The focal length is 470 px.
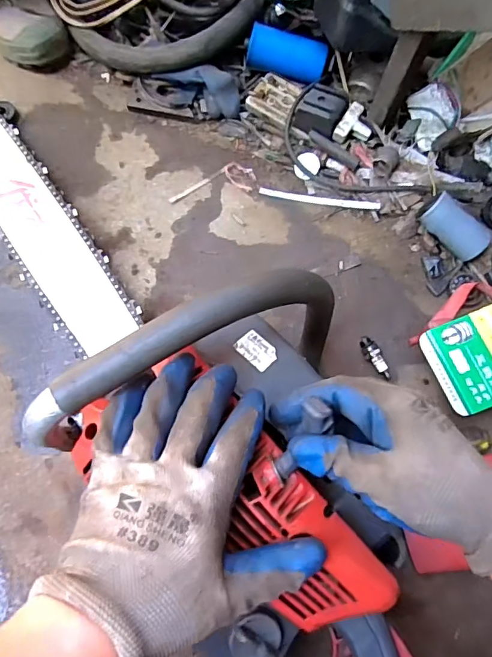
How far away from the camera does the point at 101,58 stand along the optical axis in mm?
571

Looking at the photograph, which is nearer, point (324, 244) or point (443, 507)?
point (443, 507)

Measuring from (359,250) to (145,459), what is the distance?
37.9cm

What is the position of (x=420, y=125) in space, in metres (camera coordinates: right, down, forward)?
(0.203, -0.235, 0.541)

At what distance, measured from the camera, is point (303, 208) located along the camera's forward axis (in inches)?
21.87

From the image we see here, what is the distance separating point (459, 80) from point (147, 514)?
0.539 meters

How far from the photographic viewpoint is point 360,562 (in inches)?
12.12

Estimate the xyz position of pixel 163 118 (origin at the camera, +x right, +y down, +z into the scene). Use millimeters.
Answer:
(-102, -260, 578)

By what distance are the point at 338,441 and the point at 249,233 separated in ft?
1.055

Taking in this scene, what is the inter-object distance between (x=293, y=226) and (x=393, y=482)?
35.8cm

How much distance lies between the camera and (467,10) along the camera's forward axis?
37.1 centimetres

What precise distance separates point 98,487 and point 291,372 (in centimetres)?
16.8

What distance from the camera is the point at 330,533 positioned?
30.4 centimetres

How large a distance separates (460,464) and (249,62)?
1.661 feet

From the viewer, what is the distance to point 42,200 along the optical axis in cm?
51.9

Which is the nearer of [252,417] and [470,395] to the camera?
[252,417]

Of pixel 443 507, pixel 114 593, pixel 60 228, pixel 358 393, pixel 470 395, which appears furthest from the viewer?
pixel 60 228

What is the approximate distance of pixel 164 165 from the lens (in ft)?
1.862

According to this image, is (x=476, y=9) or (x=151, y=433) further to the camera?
(x=476, y=9)

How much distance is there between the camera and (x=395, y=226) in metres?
0.551

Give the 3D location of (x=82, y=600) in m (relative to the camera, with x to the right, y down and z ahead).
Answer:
(-0.075, 0.124, 0.214)

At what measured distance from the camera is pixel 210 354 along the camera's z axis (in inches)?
14.10

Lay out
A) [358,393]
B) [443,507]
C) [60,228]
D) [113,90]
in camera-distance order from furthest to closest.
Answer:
[113,90]
[60,228]
[358,393]
[443,507]
